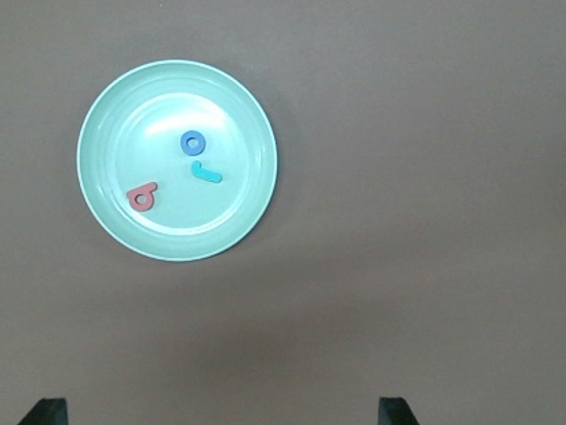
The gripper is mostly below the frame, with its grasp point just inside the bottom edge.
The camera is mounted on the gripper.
Work out how far left or right the round pale mint-green plate at x=113, y=112 is from the claw. Report lengths in centimetres. -> 13.4 centimeters to the left
Along the gripper's forward direction, how far do the fingertips have left to the round pale mint-green plate at x=113, y=112? Report lengths in centimetres. -> 37.1 centimeters
In the wrist-mounted camera's picture, how far above or below the tool's aim does the round pale mint-green plate at x=113, y=112 appear? Report lengths in centimetres. -> 12.9 centimeters up
